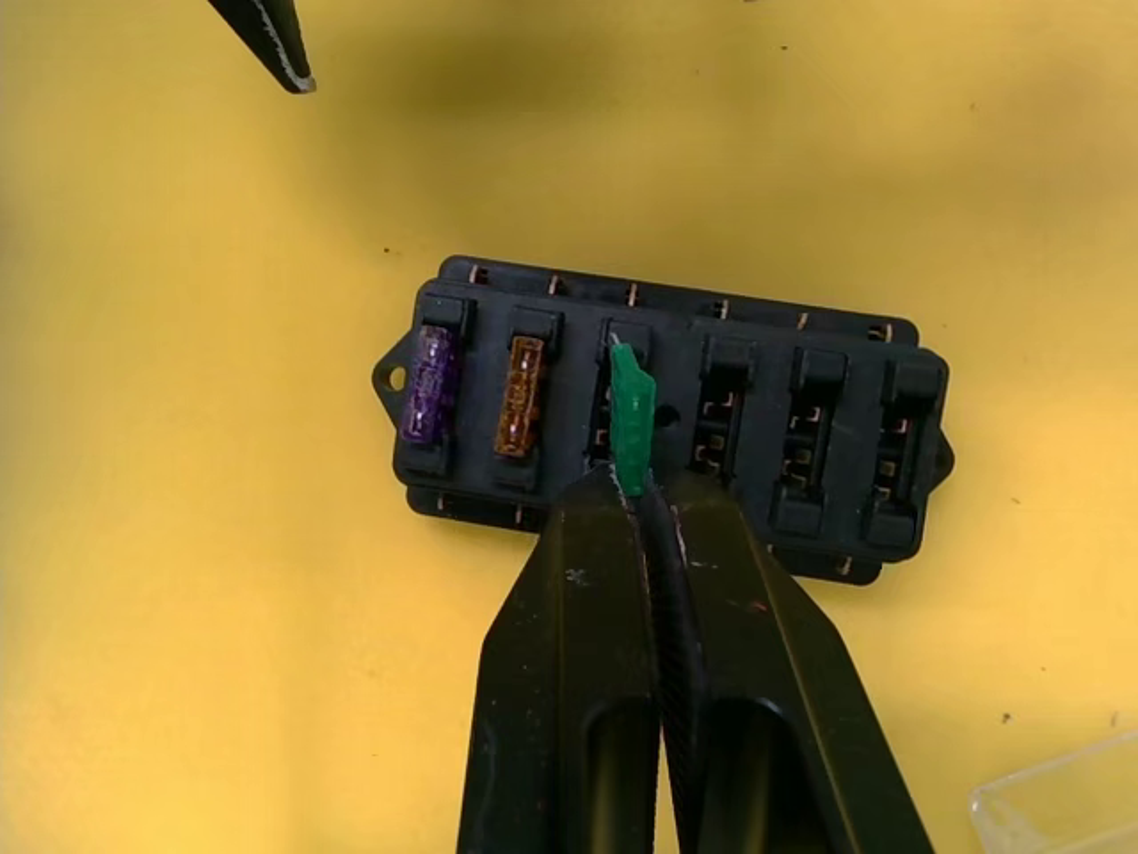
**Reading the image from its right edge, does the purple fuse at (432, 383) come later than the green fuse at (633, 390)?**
Yes.

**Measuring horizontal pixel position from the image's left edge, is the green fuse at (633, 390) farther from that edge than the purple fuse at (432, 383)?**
Yes.

